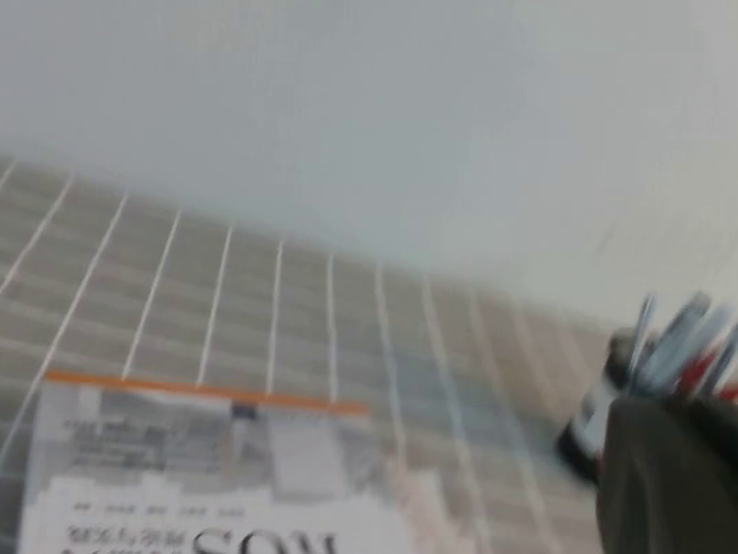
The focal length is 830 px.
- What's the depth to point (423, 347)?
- 66.9 cm
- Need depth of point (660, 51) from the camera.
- 70.1 cm
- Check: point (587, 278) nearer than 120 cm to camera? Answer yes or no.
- yes
